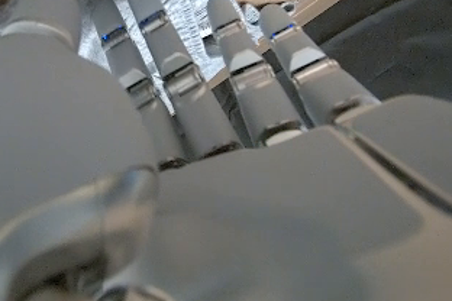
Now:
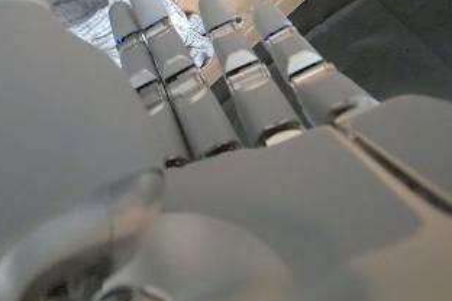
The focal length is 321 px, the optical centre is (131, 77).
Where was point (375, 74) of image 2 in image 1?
[426, 75]
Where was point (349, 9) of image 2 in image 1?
[408, 1]
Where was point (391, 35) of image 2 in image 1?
out of view
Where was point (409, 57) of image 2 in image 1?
out of view
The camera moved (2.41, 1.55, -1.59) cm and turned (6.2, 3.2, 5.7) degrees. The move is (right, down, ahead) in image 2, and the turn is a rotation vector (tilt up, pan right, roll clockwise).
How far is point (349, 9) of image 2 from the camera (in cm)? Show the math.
Match in image 1: (408, 1)
Lens distortion: small, but non-square pixels can throw off triangulation
Depth by eye ≈ 66.1 cm
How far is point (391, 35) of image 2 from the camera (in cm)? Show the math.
Match in image 1: out of view, so can't triangulate
Depth by eye ≈ 62.6 cm
